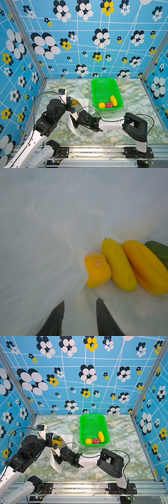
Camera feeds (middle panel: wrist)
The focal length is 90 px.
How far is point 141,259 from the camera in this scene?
0.194 meters

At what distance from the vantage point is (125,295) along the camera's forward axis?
0.202 m

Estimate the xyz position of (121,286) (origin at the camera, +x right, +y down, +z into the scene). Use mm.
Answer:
(75, 65, 193)

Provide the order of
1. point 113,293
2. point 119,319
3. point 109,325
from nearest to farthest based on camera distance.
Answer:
1. point 109,325
2. point 119,319
3. point 113,293

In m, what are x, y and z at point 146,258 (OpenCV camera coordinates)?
(0.124, 0.011, 0.196)

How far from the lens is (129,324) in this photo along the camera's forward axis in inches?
6.85

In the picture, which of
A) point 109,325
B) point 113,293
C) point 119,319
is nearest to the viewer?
point 109,325

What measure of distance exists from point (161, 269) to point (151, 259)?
2.2 centimetres

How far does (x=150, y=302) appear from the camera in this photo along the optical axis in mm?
189

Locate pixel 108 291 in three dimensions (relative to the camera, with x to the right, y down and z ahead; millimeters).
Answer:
(53, 81, 211)

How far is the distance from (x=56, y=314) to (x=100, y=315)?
36 mm

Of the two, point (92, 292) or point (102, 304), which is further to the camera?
point (92, 292)

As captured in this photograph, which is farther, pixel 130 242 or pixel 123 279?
pixel 130 242

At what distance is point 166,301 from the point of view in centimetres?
18.6

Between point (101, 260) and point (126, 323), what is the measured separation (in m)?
0.114

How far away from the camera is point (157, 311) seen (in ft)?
0.586

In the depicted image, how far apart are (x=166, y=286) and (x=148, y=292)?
1.47 inches

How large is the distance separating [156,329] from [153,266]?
99 mm

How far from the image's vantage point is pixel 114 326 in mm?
63

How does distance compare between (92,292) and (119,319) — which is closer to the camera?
(119,319)

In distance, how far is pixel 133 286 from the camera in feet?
0.611

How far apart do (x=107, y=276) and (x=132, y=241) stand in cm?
10.4

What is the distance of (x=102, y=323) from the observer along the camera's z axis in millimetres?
74
